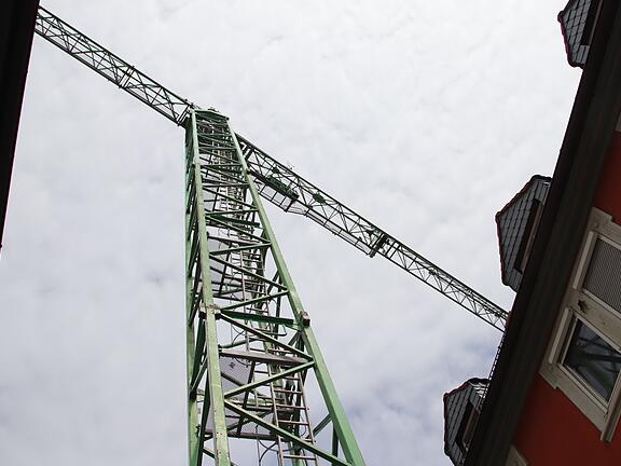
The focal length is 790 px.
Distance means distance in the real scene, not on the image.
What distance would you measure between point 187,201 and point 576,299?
1968 centimetres

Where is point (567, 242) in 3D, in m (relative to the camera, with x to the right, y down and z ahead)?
(4.36, 0.16, 13.20)

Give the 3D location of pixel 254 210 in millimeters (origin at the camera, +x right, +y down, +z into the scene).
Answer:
(-1894, -754, 27062)

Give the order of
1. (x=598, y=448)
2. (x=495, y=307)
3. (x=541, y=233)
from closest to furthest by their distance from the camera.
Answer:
(x=598, y=448) < (x=541, y=233) < (x=495, y=307)

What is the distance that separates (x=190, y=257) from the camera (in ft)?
84.8

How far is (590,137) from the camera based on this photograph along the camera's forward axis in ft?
42.4

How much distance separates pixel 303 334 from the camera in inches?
777

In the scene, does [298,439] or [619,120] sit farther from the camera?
[298,439]

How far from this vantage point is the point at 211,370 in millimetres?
17030

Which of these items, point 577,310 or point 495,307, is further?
point 495,307

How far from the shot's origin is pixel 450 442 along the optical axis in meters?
16.4

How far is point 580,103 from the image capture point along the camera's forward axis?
42.8 feet

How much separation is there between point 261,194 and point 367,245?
21.8 feet

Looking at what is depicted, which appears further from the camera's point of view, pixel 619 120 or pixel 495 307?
pixel 495 307

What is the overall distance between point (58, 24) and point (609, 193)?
3803cm

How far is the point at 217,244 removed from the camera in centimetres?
2542

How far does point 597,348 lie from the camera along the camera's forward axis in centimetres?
1225

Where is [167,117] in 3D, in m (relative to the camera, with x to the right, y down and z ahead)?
(-7.29, -5.92, 40.67)

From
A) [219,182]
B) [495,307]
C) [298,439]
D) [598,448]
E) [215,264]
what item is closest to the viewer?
[598,448]

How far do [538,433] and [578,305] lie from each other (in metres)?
2.32

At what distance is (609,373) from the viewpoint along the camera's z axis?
1182 centimetres

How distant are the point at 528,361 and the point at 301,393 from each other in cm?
658

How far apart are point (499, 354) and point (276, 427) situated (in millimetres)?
5043
